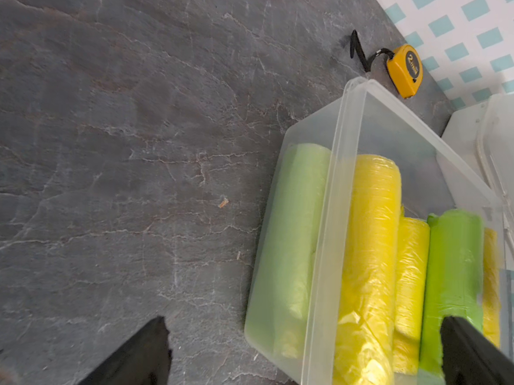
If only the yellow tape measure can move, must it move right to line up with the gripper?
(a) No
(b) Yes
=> a
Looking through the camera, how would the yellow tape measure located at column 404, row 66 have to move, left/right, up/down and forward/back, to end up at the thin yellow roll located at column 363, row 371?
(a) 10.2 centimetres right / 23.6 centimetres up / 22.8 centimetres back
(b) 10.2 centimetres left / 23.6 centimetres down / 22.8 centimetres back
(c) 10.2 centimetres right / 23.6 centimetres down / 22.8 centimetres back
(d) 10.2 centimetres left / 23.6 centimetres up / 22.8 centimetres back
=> b
